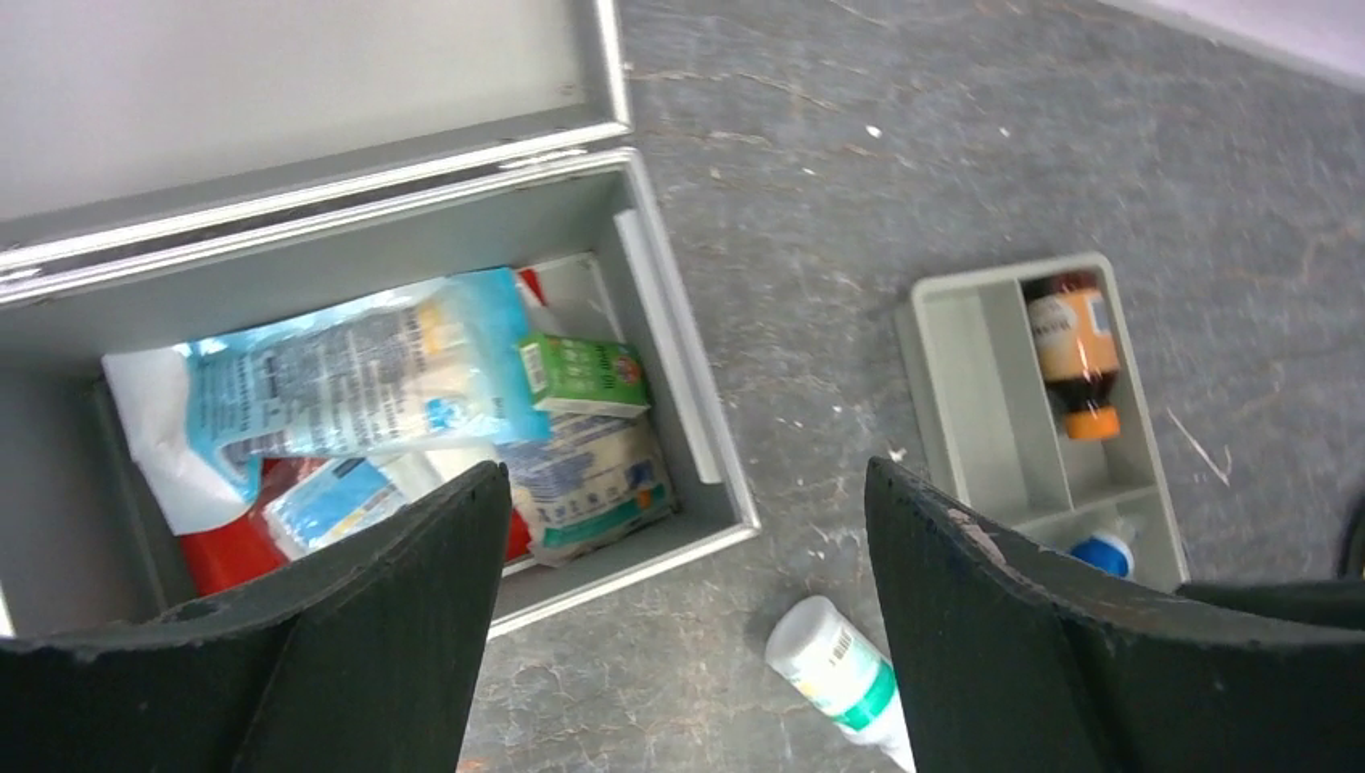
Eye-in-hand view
which is larger the amber bottle @ (1068, 313) or the small green box @ (585, 374)
Reply in plain English.
Answer: Out of the amber bottle @ (1068, 313) and the small green box @ (585, 374), the one that is bigger in person is the amber bottle.
What's the camera's distance to the grey divided tray @ (1045, 482)? Give it in centimetres. Round it. Reply in plain English.
Answer: The distance between the lens and the grey divided tray @ (1045, 482) is 43 centimeters.
Find the true width of the amber bottle @ (1068, 313). Give it in centimetres. Round it. Reply in plain English.
Answer: To fit around the amber bottle @ (1068, 313), the fingers should spread 4 centimeters.
How wide is the small green box @ (585, 374) where the fingers would close on it? Give it in centimetres. Round it. Reply in plain English.
Answer: The real width of the small green box @ (585, 374) is roughly 3 centimeters.
Which is the more faraway one, the amber bottle @ (1068, 313) or the small green box @ (585, 374)? Reply in plain English.
Answer: Of the amber bottle @ (1068, 313) and the small green box @ (585, 374), the more remote from the camera is the amber bottle.
